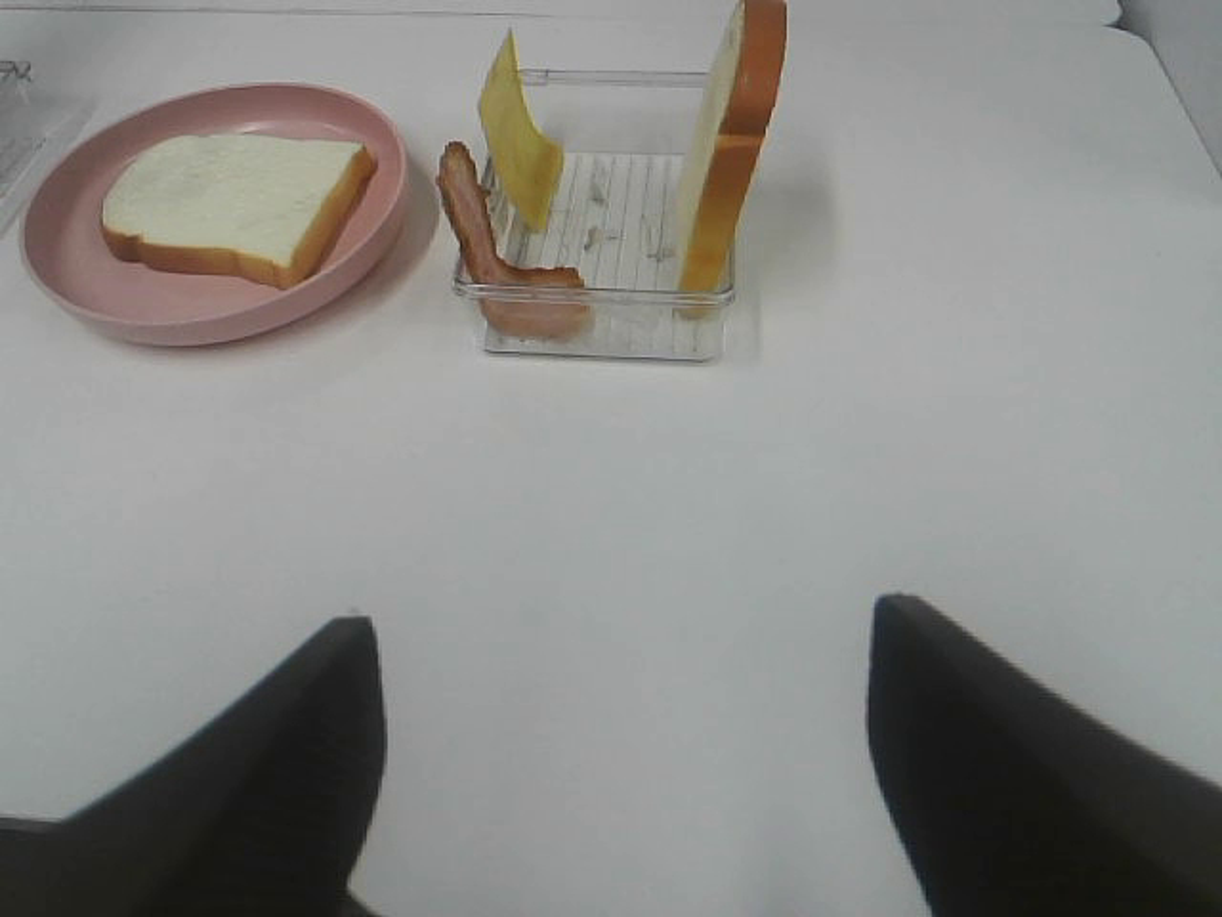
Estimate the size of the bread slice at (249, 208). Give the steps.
True span: about 12.8 cm
Edges: (106, 198), (344, 216)
Span in pixels = sqrt((344 - 106)^2 + (216 - 198)^2) = 239 px
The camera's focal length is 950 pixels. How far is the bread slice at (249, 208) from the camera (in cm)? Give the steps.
Distance = focal length * true span / span in pixels = 950 * 12.8 / 239 = 50.9 cm
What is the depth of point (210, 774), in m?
0.081
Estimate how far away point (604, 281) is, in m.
0.512
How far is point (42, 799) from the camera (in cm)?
34.7
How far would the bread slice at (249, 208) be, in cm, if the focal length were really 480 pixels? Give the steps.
Distance = focal length * true span / span in pixels = 480 * 12.8 / 239 = 25.7 cm
